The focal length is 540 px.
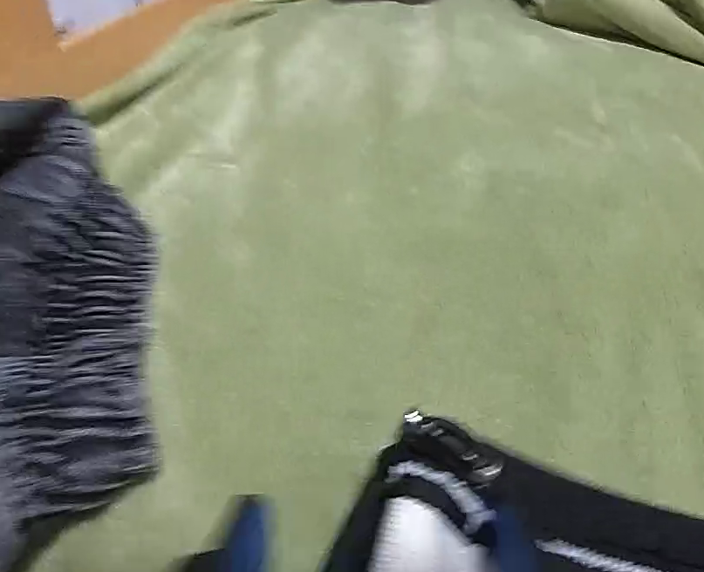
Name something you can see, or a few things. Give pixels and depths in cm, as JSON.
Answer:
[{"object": "pants", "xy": [450, 456], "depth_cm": 12.8}]

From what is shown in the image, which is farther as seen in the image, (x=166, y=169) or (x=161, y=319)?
(x=166, y=169)

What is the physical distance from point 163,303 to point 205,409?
51 millimetres

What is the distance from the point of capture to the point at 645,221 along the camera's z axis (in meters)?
0.21

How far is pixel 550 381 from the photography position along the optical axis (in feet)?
0.49

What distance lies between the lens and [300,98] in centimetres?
29.5

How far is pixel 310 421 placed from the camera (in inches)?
5.65

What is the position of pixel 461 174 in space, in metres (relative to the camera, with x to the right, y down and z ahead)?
(0.048, -0.051, 0.235)

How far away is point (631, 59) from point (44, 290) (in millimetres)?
459

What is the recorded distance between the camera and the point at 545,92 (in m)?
0.32

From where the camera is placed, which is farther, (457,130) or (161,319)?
(457,130)

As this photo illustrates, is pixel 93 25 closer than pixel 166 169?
No

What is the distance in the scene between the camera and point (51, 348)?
0.14m

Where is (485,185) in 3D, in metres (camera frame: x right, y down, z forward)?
(0.058, -0.045, 0.229)

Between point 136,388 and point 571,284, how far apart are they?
0.15 meters

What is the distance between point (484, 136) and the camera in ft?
0.87

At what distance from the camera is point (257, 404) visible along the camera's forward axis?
0.485 ft

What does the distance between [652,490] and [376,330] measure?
0.10 meters
